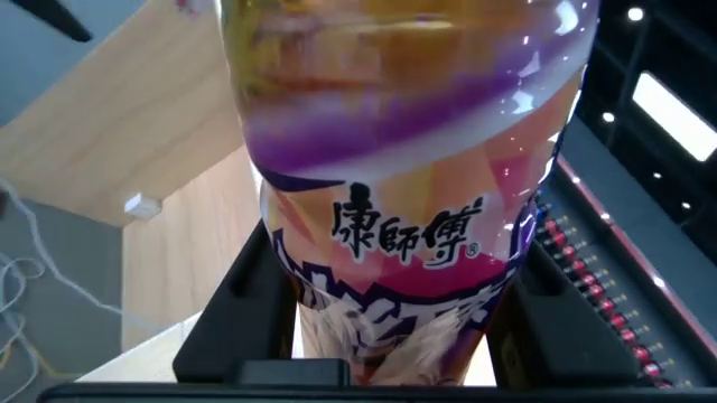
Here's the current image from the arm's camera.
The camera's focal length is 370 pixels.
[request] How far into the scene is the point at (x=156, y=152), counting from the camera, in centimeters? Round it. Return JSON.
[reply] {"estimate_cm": 114}
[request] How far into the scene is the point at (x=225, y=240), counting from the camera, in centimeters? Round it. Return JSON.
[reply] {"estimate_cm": 105}
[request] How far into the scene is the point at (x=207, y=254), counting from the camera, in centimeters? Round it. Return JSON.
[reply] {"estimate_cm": 105}
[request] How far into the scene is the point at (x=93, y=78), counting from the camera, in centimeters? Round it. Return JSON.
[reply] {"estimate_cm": 91}
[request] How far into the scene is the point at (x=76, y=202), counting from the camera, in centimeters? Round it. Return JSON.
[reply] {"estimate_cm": 119}
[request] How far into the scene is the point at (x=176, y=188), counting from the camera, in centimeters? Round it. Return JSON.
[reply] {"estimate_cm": 126}
